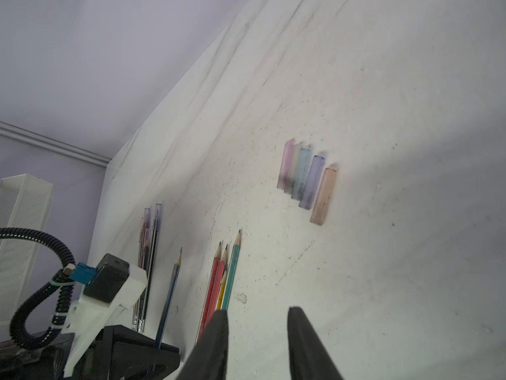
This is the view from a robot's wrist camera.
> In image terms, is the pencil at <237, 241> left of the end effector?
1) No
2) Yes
2)
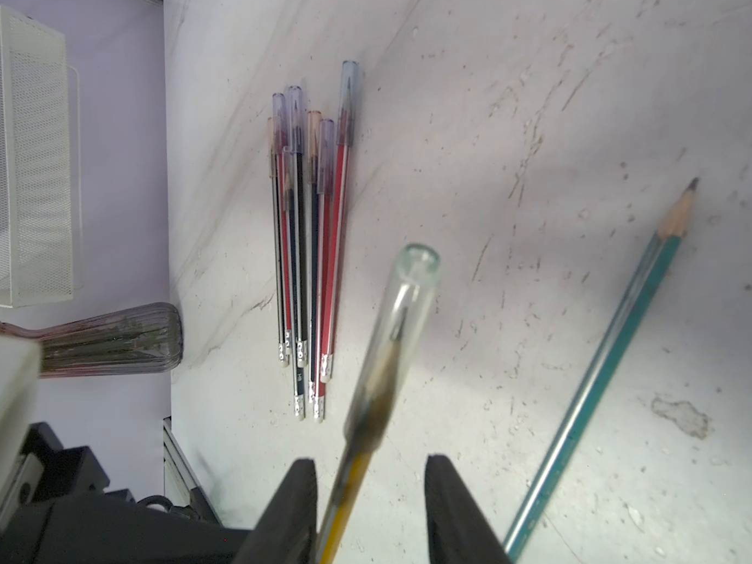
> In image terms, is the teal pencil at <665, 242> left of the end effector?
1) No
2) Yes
1)
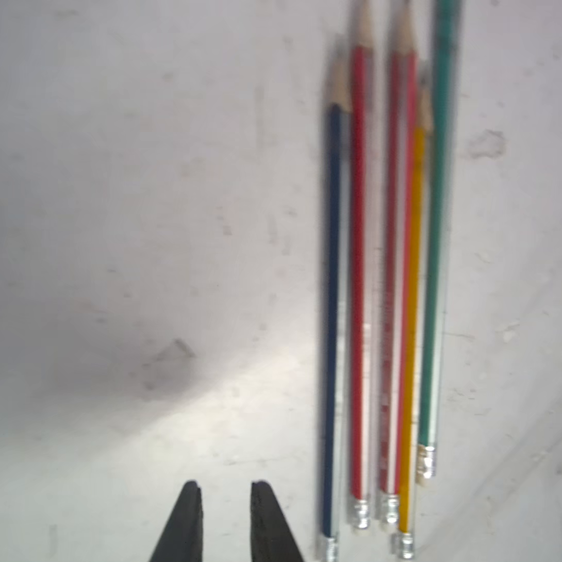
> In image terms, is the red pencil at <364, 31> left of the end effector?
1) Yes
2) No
2)
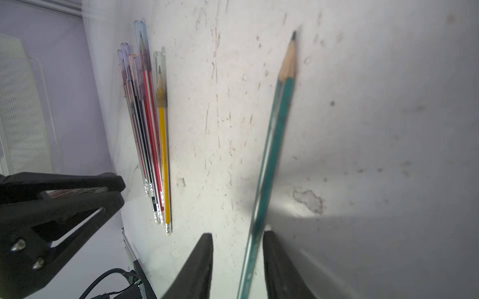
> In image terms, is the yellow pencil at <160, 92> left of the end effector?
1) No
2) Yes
2)
